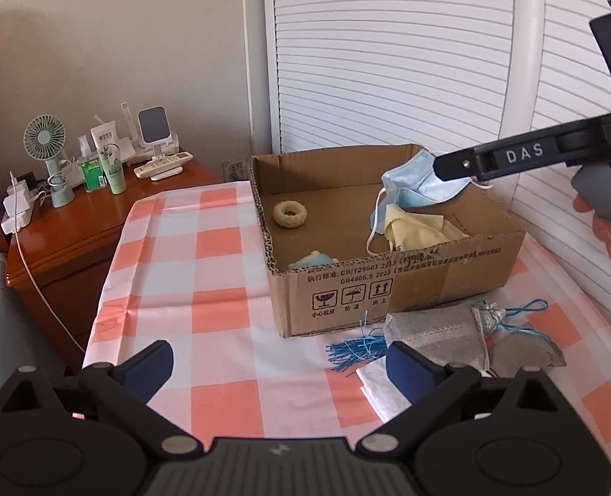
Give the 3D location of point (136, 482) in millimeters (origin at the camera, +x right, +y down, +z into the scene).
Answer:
(-28, 40, 43)

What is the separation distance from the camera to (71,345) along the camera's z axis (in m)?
0.566

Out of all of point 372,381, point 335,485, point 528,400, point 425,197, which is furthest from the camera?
point 425,197

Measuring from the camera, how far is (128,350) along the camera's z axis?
0.271 meters

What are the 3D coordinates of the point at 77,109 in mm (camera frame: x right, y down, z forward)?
(-596, -382, 706)

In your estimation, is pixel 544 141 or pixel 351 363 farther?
pixel 351 363

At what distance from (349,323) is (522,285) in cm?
21.7

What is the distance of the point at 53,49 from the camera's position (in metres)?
0.579

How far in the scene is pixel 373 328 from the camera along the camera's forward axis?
0.292 metres

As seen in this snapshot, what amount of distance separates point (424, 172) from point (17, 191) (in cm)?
78.6

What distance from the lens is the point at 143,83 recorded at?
2.603 ft

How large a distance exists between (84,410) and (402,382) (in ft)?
0.361

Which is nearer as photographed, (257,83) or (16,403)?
(16,403)

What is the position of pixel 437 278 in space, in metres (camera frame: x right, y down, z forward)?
(0.118, 0.026, 0.289)

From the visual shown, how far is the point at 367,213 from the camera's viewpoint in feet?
1.434

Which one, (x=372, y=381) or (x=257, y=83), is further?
(x=257, y=83)

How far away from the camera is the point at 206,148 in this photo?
102.4cm

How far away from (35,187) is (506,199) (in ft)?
3.330

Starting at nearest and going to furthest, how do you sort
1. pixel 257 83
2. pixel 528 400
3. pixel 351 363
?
pixel 528 400, pixel 351 363, pixel 257 83

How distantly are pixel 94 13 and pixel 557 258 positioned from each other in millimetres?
1141

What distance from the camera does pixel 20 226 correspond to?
0.546 meters

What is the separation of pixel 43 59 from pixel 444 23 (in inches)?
35.96

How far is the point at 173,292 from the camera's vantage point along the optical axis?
0.335 metres
